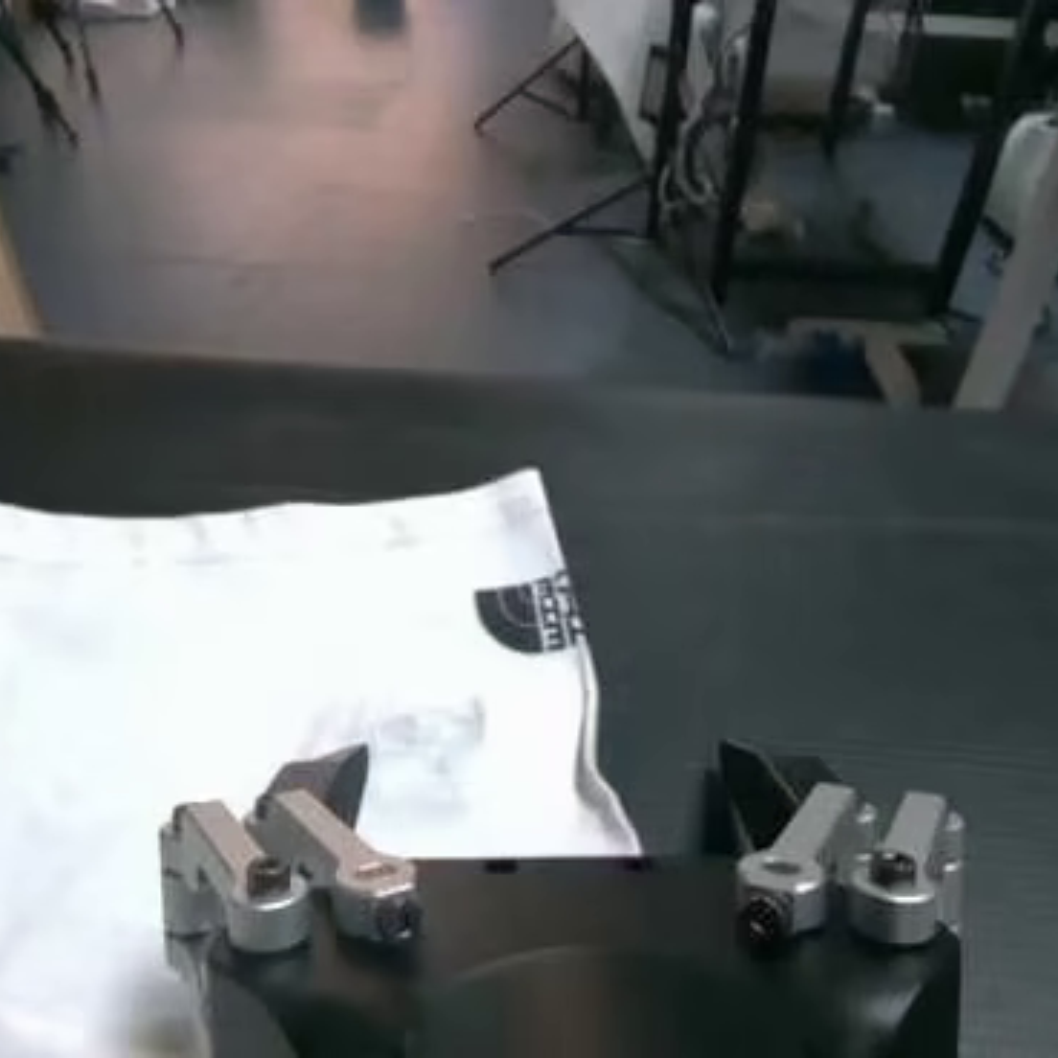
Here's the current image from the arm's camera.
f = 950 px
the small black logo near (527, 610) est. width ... 2.6 cm
